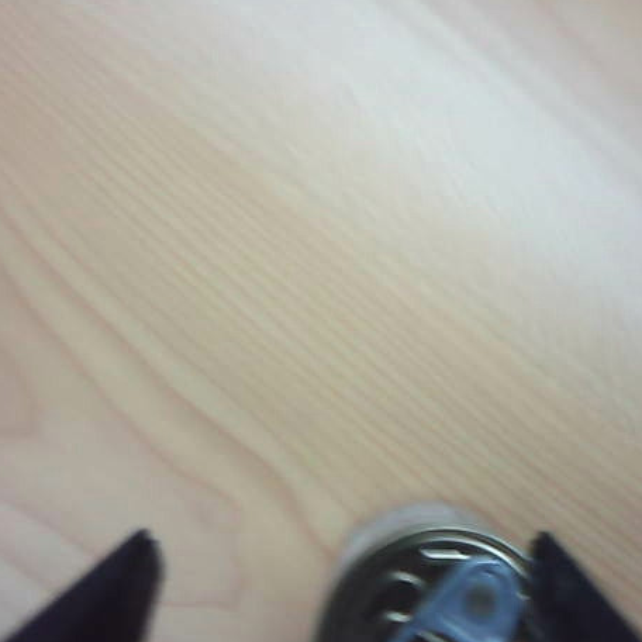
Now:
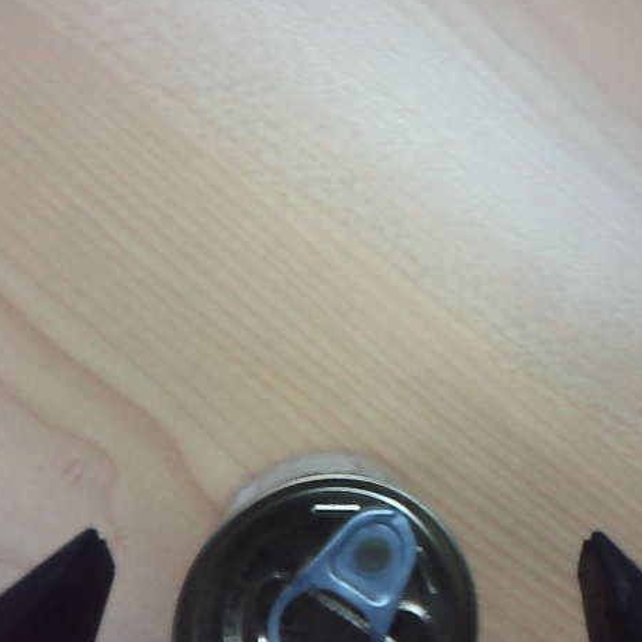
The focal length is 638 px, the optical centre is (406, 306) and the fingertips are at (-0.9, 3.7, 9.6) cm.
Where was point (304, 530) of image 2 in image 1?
[411, 575]
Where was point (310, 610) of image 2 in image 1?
out of view
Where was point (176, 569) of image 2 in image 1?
[302, 611]
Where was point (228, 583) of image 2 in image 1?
[352, 625]
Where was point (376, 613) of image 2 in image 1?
out of view
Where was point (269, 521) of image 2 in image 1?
[383, 568]
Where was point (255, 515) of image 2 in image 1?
[373, 563]
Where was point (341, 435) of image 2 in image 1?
[438, 484]
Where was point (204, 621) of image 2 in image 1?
out of view
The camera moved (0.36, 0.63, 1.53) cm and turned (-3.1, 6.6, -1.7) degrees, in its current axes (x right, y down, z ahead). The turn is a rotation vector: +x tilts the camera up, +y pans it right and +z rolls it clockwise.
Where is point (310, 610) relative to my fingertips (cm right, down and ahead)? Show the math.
Match in image 1: out of view, so can't triangulate
Depth by eye ≈ 11.2 cm
Right of the camera = (x - centre x) × depth / focal length = (310 - 406) × 11.2 / 638 = -1.7 cm
Down from the camera = (y - centre y) × depth / focal length = (610 - 306) × 11.2 / 638 = 5.3 cm
Offset = (right, down, depth) - fingertips = (-1.7, 5.3, 11.2) - (-0.9, 3.7, 9.6) = (-0.8, 1.6, 1.6) cm
Between the fingers? no
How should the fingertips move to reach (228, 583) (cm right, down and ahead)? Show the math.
Match in image 1: (352, 625)
Lens distortion: small
Corrected for the turn = (352, 625) rotated by (3.1, -6.6, 1.7) degrees = (270, 585)
Disparity in x = 270 - 228 = 42 px
Pixels from centre = 270 - 406 = -136 px
Depth = (focal length × move right - pixels from centre × move ahead) / disparity = (638 × 0.36 - (-136) × 1.53) / 42 = (229.68 - (-208.08)) / 42 = 437.76 / 42 = 10.4 cm
Right of the camera = (x - centre x) × depth / focal length = (228 - 406) × 10.4 / 638 = -2.9 cm
Down from the camera = (y - centre y) × depth / focal length = (583 - 306) × 10.4 / 638 = 4.5 cm
Offset = (right, down, depth) - fingertips = (-2.9, 4.5, 10.4) - (-0.9, 3.7, 9.6) = (-2.0, 0.8, 0.8) cm
Between the fingers? maybe
